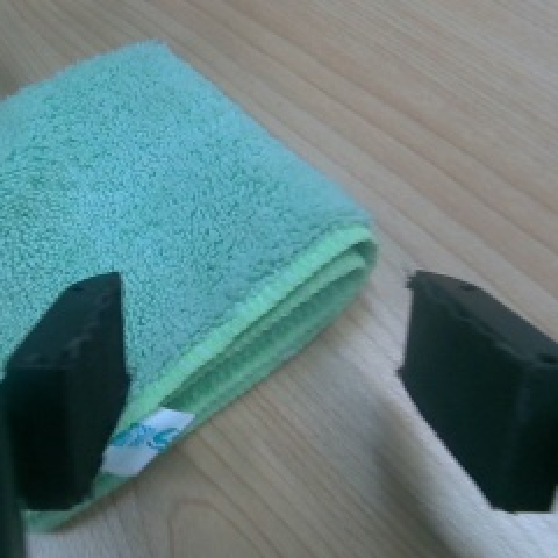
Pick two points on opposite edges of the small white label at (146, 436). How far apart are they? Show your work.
Actual span ~ 1.8 cm
Edge pixels: (107, 473), (175, 410)
Apparent span = sqrt((175 - 107)**2 + (473 - 410)**2) = 93 px
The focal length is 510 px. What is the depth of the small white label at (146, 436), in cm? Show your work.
Distance from the camera = focal length * actual span / apparent span = 510 * 1.8 / 93 = 9.9 cm
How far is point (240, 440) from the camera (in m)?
0.134
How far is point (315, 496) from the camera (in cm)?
12.3
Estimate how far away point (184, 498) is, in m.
0.130
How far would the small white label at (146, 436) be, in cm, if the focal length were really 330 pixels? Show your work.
Distance from the camera = focal length * actual span / apparent span = 330 * 1.8 / 93 = 6.4 cm
